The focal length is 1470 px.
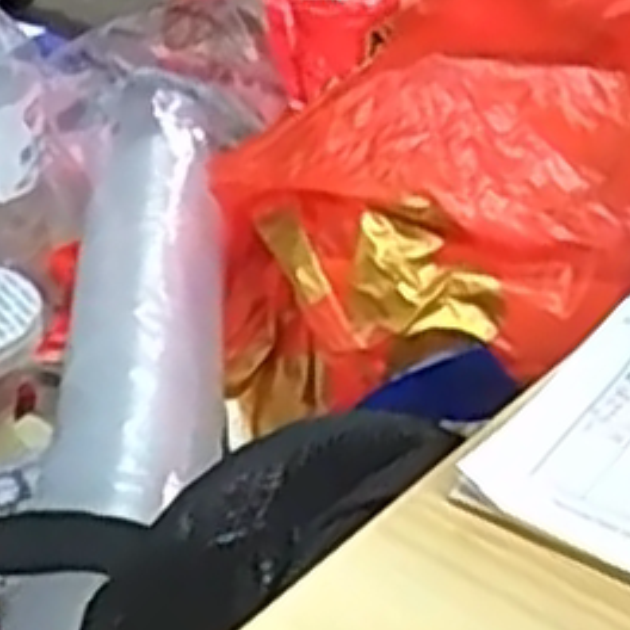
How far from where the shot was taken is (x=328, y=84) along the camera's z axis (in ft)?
2.103

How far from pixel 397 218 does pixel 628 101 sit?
0.367 ft

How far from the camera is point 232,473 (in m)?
0.496

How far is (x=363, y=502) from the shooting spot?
42.3 centimetres

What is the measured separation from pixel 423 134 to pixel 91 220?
18.3 cm

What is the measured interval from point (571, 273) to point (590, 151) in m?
0.056

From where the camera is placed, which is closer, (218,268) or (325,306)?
(325,306)

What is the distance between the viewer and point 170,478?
0.569 meters

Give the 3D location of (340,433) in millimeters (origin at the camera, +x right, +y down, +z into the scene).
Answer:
(8, 38, 479)

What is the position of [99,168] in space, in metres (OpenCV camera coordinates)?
(-0.111, -0.075, 0.750)

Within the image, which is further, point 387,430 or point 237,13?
point 237,13

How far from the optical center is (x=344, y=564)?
374 millimetres

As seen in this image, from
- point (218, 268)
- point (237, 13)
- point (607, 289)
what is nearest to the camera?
point (607, 289)

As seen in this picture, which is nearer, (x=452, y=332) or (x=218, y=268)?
(x=452, y=332)

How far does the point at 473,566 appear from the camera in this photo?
37.3 cm

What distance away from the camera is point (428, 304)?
606 mm

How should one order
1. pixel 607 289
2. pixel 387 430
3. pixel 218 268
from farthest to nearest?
pixel 218 268, pixel 607 289, pixel 387 430

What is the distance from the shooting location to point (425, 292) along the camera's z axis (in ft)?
1.988

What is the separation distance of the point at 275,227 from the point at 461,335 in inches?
3.66

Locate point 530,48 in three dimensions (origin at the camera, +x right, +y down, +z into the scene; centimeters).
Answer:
(9.5, -11.7, 64.5)

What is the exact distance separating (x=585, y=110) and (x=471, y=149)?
0.054 meters

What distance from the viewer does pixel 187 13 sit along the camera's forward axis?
84.2 cm

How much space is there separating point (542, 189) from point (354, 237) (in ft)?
0.262
